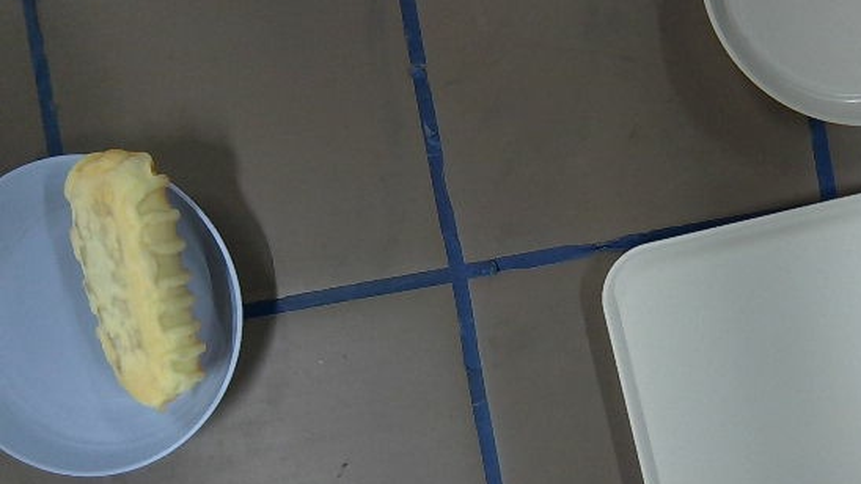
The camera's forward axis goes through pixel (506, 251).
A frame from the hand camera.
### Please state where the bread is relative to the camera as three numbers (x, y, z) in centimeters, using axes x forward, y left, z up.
[40.9, 21.2, 0.5]

